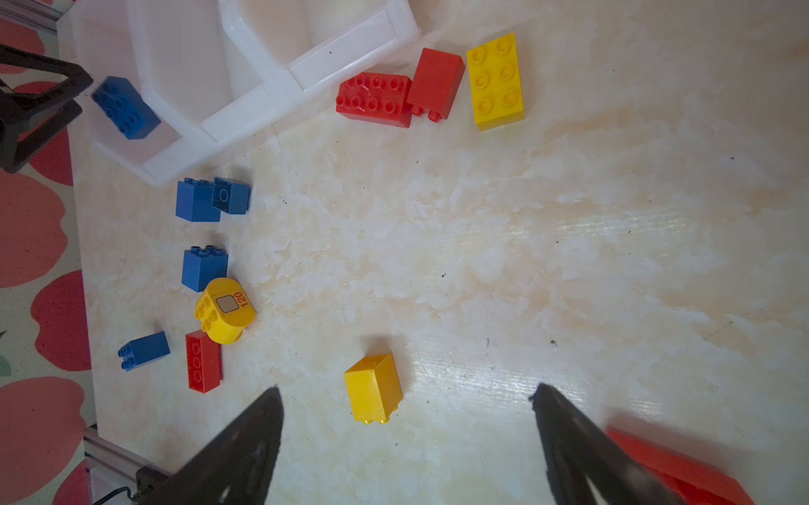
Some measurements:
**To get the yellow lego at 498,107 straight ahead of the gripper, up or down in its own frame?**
Up.

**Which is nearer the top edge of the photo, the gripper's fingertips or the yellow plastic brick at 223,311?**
The yellow plastic brick at 223,311.

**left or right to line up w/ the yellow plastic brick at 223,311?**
Left.

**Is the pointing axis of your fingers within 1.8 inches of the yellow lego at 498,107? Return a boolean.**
False

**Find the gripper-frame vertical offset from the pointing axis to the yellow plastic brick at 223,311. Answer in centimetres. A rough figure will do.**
Down by 11 centimetres.

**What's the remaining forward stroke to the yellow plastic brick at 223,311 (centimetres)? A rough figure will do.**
~18 centimetres.

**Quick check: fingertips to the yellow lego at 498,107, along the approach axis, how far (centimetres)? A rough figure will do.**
~15 centimetres.

